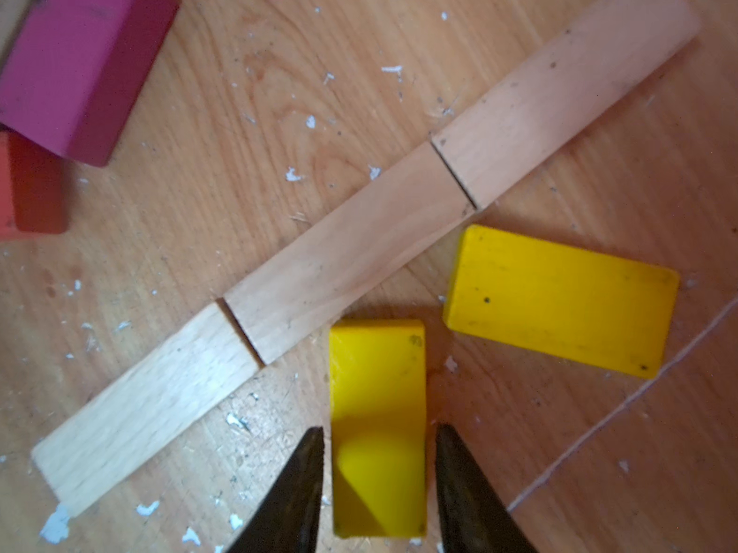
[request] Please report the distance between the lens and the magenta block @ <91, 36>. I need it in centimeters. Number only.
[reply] 9.9
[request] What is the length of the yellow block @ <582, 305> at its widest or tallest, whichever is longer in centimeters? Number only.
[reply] 6.0
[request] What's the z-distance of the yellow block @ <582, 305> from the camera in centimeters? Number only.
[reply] 8.8
